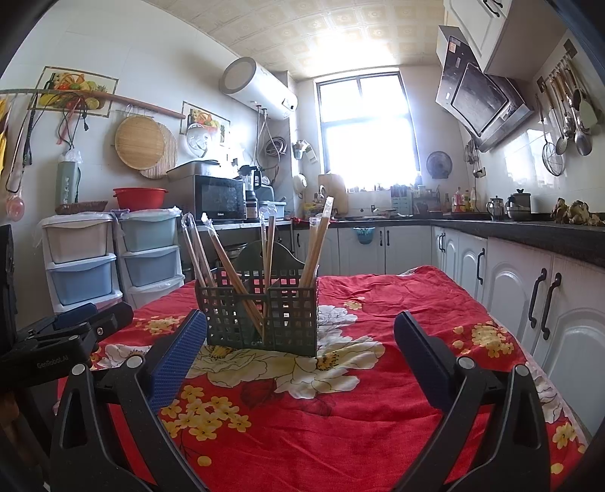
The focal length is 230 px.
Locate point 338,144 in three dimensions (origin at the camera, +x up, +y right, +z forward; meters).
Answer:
(1.250, 0.452, 2.556)

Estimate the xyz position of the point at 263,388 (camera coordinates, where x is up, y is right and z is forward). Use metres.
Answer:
(-0.160, -0.043, 0.231)

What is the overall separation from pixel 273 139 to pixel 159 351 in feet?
8.341

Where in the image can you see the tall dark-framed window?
(368, 126)

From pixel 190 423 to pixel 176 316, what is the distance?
31.1 centimetres

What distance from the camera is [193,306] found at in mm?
499

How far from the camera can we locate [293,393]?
0.221 meters

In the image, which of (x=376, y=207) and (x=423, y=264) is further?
(x=376, y=207)

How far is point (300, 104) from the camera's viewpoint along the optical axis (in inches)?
101.27

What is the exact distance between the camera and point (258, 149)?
2.222m

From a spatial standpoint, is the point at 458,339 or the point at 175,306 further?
the point at 175,306

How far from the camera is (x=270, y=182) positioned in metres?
2.375

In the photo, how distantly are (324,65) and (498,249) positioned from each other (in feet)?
9.335

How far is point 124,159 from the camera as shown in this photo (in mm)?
957

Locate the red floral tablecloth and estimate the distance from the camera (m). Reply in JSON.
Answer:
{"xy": [340, 408], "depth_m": 0.193}

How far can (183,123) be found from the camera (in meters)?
1.377

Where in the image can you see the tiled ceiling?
(321, 34)

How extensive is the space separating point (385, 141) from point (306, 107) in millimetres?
1089

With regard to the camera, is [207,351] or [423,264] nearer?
[207,351]

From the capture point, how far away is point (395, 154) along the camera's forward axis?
2.296 metres
